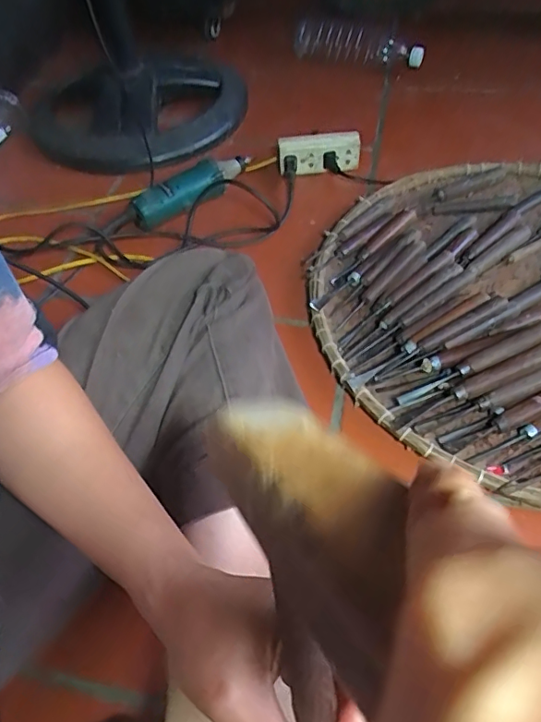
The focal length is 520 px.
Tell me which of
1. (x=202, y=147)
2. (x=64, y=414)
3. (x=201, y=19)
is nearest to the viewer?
(x=64, y=414)

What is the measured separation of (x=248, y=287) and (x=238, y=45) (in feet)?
3.619

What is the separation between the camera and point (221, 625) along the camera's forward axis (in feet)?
0.762

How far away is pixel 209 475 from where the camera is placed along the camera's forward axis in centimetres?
38.2

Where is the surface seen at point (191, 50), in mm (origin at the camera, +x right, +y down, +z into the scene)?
(-178, -699, 1162)

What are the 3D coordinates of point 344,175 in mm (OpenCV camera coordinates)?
(117, -291, 813)

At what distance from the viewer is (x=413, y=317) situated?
1.947ft

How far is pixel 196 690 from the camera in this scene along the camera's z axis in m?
0.218

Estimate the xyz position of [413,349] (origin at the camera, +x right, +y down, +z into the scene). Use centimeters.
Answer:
(15.3, -1.2, 55.5)

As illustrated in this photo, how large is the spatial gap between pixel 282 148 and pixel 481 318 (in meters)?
0.440

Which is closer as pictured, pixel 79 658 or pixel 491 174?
pixel 79 658

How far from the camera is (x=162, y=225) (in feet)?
2.461

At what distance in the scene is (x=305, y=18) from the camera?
1114 mm

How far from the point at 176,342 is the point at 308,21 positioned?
0.961 metres

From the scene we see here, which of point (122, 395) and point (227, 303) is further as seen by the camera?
point (227, 303)

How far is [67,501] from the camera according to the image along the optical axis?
0.302 meters

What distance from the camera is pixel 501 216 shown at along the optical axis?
71.5 centimetres

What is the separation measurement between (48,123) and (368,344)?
747 mm

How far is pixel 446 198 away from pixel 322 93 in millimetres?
537

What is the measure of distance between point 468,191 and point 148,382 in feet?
1.914

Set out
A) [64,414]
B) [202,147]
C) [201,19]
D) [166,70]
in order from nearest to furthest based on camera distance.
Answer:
[64,414] → [202,147] → [166,70] → [201,19]

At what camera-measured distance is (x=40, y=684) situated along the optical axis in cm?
41.5

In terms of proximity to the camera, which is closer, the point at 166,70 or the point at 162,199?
the point at 162,199
